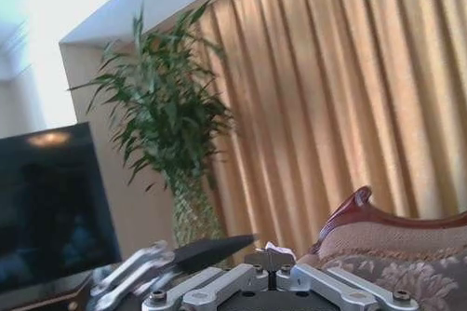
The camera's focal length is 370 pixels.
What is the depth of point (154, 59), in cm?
215.6
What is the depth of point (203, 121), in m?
2.111
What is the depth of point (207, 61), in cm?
274.3
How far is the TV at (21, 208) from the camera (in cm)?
224.8
